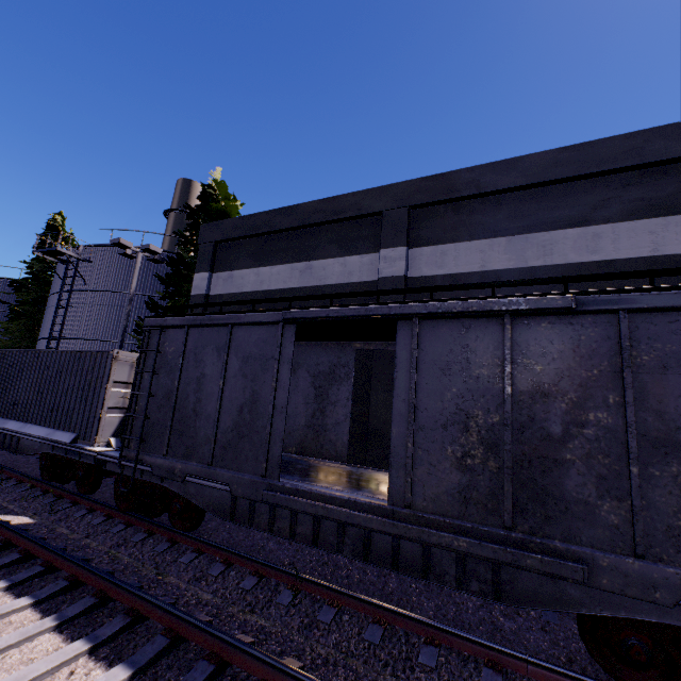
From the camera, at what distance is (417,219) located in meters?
11.6

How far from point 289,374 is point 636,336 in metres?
5.20

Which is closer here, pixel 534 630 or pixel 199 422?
pixel 534 630

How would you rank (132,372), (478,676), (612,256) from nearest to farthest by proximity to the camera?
(478,676)
(612,256)
(132,372)

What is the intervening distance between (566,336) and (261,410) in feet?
17.0

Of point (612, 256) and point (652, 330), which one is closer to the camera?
point (652, 330)

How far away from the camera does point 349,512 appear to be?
5.23 m

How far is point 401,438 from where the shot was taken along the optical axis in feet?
17.4

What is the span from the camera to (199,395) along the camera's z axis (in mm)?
7328

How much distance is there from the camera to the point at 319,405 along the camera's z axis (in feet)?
30.5

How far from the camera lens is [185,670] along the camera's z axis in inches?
156

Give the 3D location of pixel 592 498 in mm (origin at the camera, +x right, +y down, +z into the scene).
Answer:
(3069, 1927, 4152)

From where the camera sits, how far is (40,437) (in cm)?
995

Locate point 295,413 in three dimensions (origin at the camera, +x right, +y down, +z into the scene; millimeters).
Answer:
(-1271, 2049, 9570)

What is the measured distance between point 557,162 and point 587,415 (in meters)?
8.69

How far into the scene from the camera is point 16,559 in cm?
584

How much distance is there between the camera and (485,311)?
196 inches

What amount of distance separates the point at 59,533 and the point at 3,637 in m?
3.93

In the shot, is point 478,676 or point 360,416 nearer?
point 478,676

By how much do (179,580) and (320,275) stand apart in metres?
9.80

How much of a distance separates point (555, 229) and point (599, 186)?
60.2 inches

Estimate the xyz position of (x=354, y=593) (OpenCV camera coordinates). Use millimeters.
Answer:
(230, 4039, 5441)

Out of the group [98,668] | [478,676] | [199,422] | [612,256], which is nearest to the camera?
[98,668]
